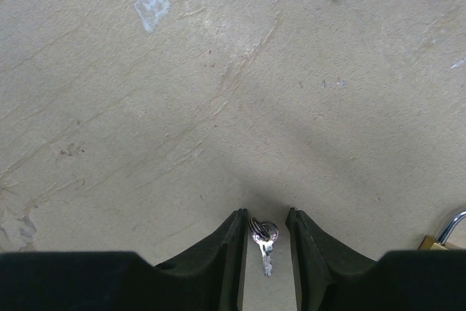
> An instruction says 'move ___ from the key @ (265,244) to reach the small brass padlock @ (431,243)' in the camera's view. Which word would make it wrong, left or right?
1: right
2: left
2: left
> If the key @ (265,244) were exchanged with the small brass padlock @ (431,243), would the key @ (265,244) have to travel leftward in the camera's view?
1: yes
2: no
2: no
